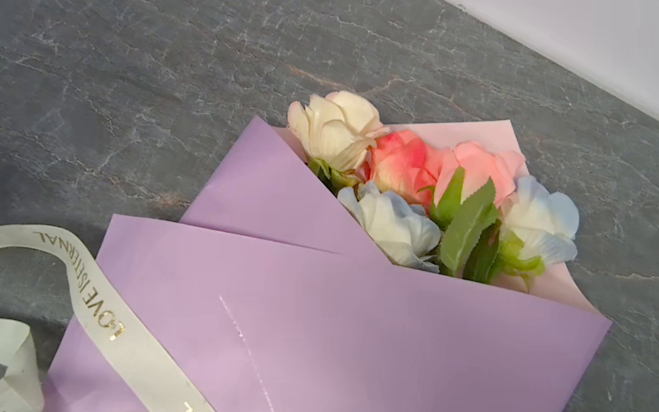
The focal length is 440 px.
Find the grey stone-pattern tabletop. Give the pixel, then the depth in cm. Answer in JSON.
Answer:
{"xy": [104, 41], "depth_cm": 41.4}

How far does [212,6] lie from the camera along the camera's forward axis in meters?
0.451

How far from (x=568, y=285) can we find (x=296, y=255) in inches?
8.59

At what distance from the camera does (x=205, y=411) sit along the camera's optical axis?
237 millimetres

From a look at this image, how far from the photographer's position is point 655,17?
0.412 meters

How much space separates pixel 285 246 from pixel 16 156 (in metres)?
0.242

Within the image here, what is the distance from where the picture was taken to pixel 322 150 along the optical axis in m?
0.324

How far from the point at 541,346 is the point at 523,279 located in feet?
0.241

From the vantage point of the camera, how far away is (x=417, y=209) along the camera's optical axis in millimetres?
305

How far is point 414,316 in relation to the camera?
9.92 inches

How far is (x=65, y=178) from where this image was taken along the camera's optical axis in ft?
1.118

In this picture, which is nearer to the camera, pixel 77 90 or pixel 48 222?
pixel 48 222

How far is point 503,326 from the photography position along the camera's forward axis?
0.250 m

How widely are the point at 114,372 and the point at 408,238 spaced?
0.183 meters

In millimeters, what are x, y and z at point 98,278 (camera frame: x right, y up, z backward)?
(-141, -42, -266)

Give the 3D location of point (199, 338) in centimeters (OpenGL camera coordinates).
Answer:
(-7.4, -7.1, -25.0)

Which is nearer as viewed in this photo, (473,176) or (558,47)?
(473,176)

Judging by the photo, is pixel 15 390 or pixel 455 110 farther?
pixel 455 110
